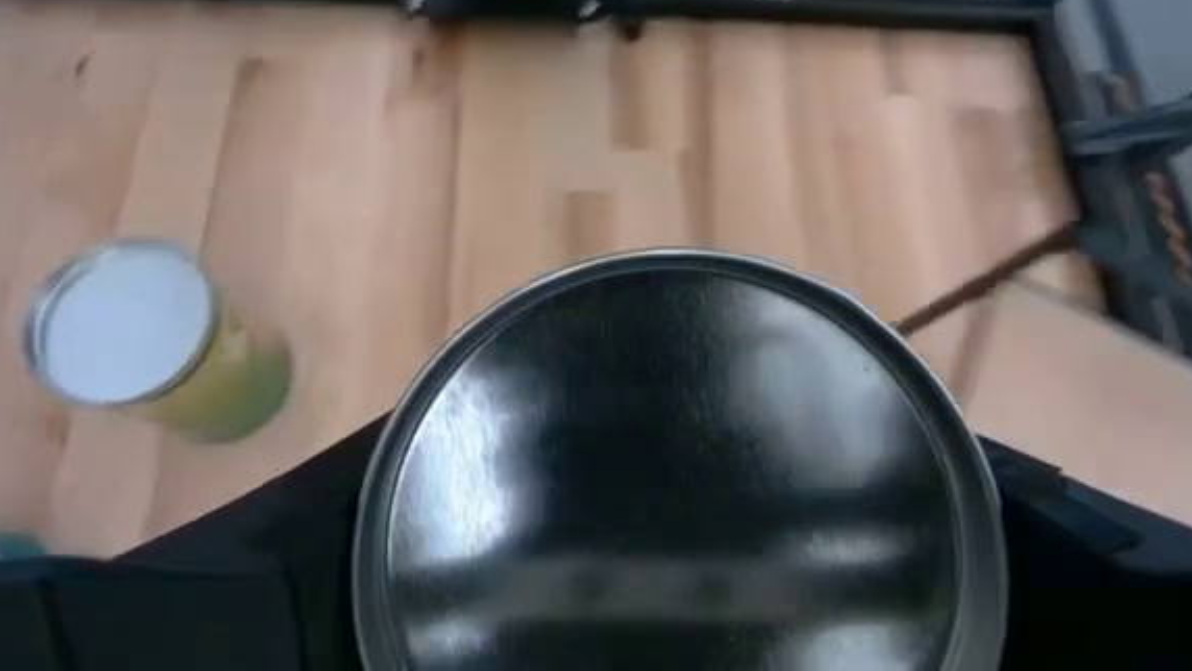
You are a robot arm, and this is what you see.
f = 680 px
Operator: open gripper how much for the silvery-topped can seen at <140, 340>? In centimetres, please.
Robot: I'd estimate 6.5 cm.
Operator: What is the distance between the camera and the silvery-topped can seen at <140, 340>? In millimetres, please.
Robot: Its depth is about 255 mm.
